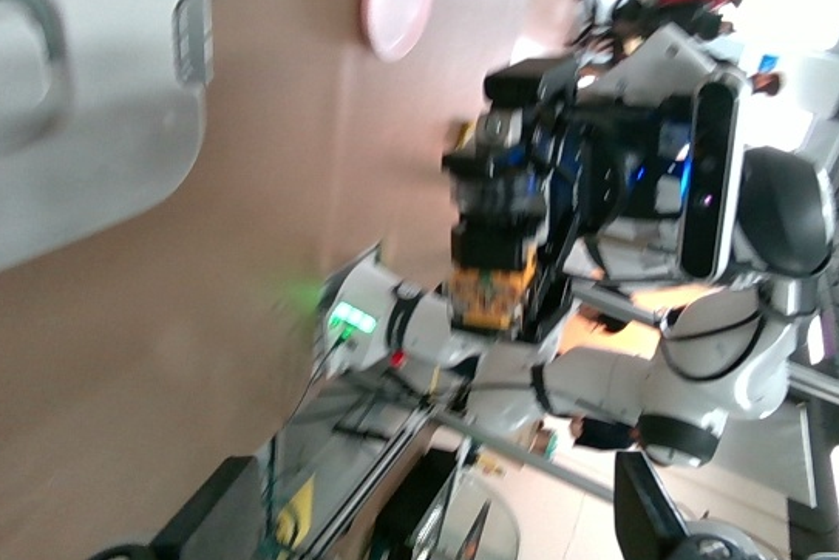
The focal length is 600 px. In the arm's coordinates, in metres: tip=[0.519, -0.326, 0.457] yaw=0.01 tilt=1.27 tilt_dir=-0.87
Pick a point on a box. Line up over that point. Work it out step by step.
Box: at (71, 62)
Going straight down, the gripper lands: left of the image
Gap right in the image ≈ 0.124 m
Gap up in the image ≈ -0.043 m
Image right, in the arm's axes = (cos(yaw), sin(yaw)) = (cos(0.01), sin(0.01)) = (1.000, 0.010)
Image up, in the arm's axes = (-sin(yaw), cos(yaw)) = (-0.010, 1.000)
Move = gap right × image right + gap up × image up = 0.124 × (1.000, 0.010) + (-0.043) × (-0.010, 1.000) = (0.124, -0.042) m
New position = tip + move = (0.519, -0.326) + (0.124, -0.042) = (0.643, -0.368) m
Length of the move = √(0.124² + (-0.042)²) = 0.131 m
Lined up before moving (within 0.02 m)? 0.131 ≥ 0.02, so no
